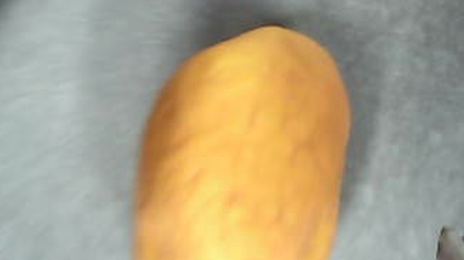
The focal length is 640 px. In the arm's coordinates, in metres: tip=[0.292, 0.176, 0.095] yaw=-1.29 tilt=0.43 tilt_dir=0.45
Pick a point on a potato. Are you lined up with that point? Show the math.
Potato: at (241, 187)
Going straight down, the gripper lands at: (222, 232)
Error right in the image ≈ 0.004 m
Error up in the image ≈ 0.011 m
Image right, in the arm's axes = (cos(yaw), sin(yaw)) = (cos(-1.29), sin(-1.29)) = (0.277, -0.961)
Image up, in the arm's axes = (-sin(yaw), cos(yaw)) = (0.961, 0.277)
Move = error right × image right + error up × image up = 0.004 × (0.277, -0.961) + 0.011 × (0.961, 0.277) = (0.012, -0.001) m
Target = tip + move = (0.292, 0.176) + (0.012, -0.001) = (0.304, 0.175) m
Length of the move = √(0.012² + (-0.001)²) = 0.012 m
Lined up (within 0.02 m)? 0.012 < 0.02, so yes
